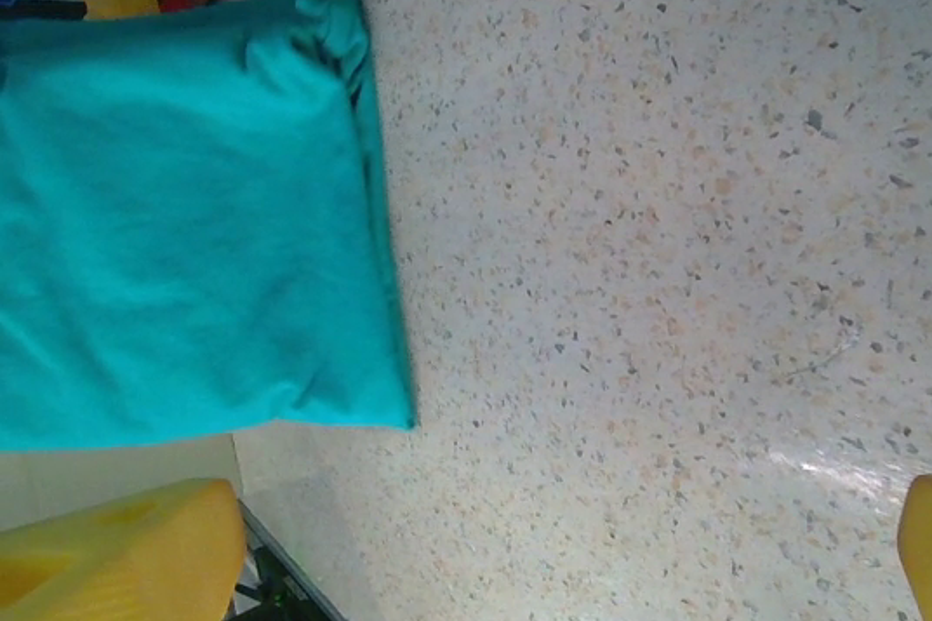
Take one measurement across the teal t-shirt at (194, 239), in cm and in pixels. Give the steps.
True span ≈ 18.2 cm
Edges: (181, 13), (207, 433)
Span in pixels = sqrt((207 - 181)^2 + (433 - 13)^2) = 421 px
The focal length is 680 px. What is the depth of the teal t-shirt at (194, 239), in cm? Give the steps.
Depth = focal length * true span / span in pixels = 680 * 18.2 / 421 = 29.4 cm
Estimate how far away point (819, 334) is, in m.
0.145
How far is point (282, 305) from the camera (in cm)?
30.1
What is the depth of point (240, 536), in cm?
9.5
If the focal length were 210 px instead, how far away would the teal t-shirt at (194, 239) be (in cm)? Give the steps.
Depth = focal length * true span / span in pixels = 210 * 18.2 / 421 = 9.1 cm
